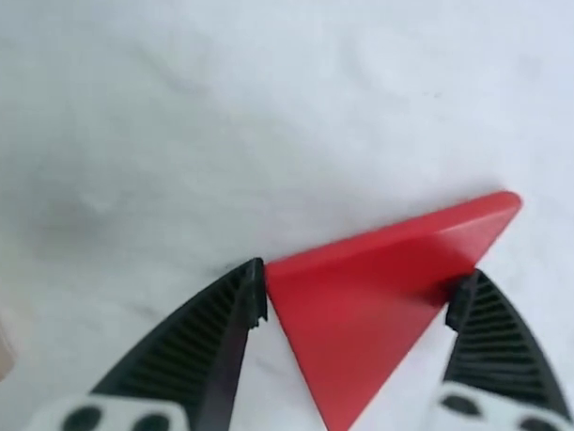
How far away from the viewer does pixel 70,89 sit, in centimetres?
It's roughly 10.4 cm from the lens.
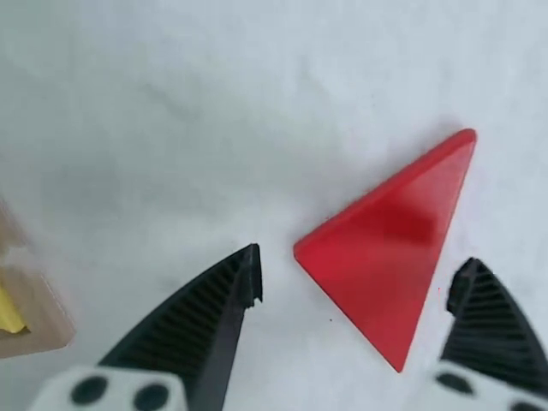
How far away from the viewer does pixel 483,110 sit, in centimetres?
It's roughly 11.9 cm from the lens.
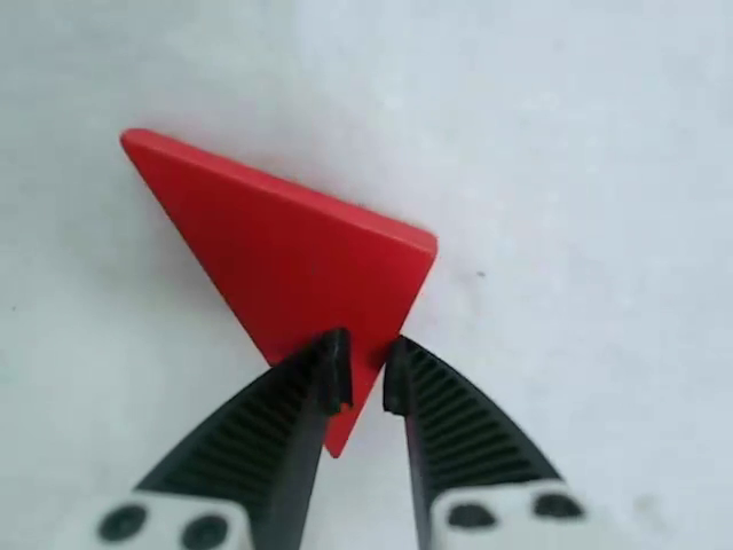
How far away from the viewer does pixel 23,316 sit, in centimetres?
It's roughly 13.7 cm from the lens.
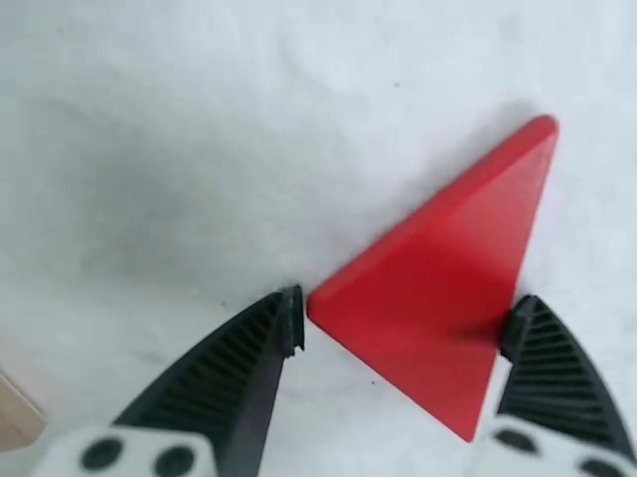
How far away from the viewer does pixel 20,98 sit, in centimetres?
It's roughly 9.3 cm from the lens.
